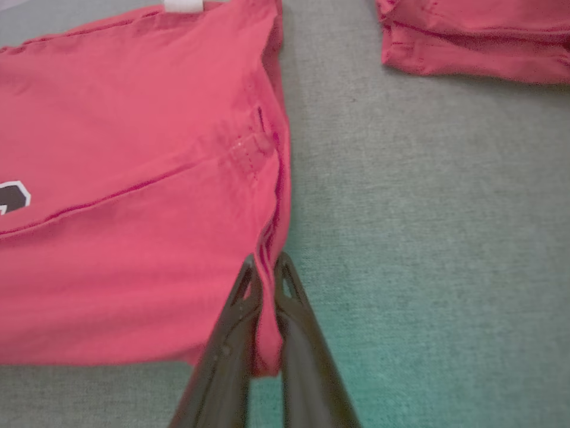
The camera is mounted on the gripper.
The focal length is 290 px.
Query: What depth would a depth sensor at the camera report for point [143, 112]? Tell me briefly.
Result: That's 16.8 cm.
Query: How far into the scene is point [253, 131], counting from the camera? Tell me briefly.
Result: Its depth is about 14.1 cm.
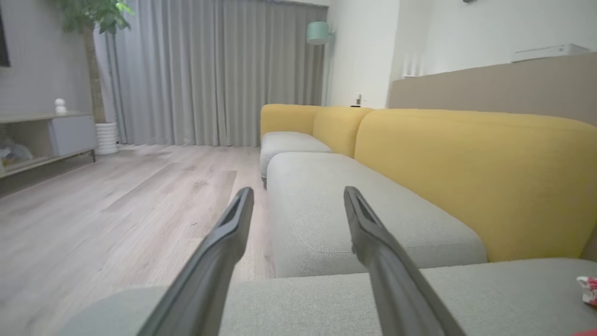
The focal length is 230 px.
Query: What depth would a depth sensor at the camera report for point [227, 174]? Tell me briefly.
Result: That's 212.6 cm.
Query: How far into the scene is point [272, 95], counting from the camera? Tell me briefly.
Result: Its depth is about 338.6 cm.
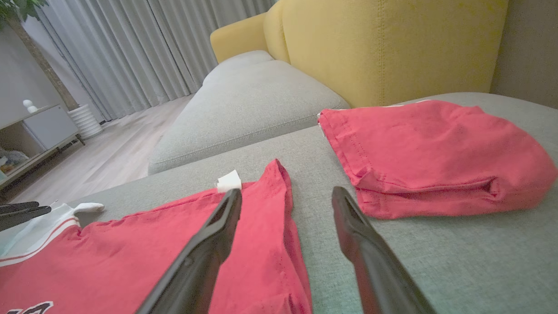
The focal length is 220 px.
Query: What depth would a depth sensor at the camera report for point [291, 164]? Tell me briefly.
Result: That's 27.4 cm.
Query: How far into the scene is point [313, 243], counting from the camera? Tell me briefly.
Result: Its depth is about 16.7 cm.
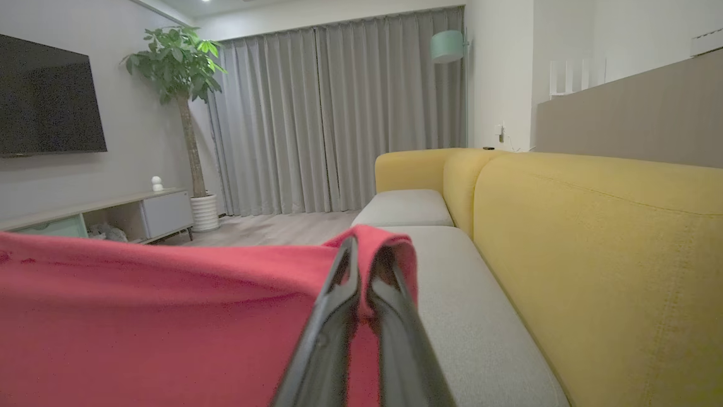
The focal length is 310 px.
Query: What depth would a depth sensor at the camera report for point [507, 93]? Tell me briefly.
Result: That's 186.9 cm.
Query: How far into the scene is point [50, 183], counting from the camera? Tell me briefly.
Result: Its depth is about 201.2 cm.
